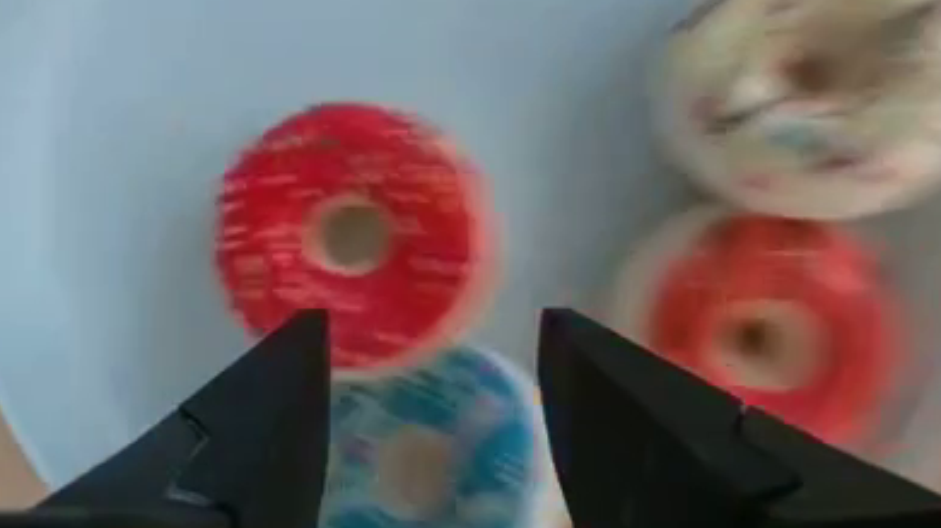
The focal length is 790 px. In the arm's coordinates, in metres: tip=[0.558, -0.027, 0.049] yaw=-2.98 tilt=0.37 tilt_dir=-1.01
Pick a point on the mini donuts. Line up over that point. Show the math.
Mini donuts: pixel (351, 239)
Where the gripper would land: (461, 326)
Gap right in the image ~ -0.020 m
Gap up in the image ~ 0.014 m
Image right, in the arm's axes = (cos(yaw), sin(yaw)) = (cos(-2.98), sin(-2.98)) = (-0.987, -0.161)
Image up, in the arm's axes = (-sin(yaw), cos(yaw)) = (0.161, -0.987)
Move = gap right * image right + gap up * image up = -0.020 * (-0.987, -0.161) + 0.014 * (0.161, -0.987) = (0.022, -0.011) m
Goal = tip + move = (0.558, -0.027) + (0.022, -0.011) = (0.580, -0.038) m
Distance to move = sqrt(0.022**2 + (-0.011)**2) = 0.025 m
Lined up to begin with (within 0.02 m)? 0.025 >= 0.02, so no
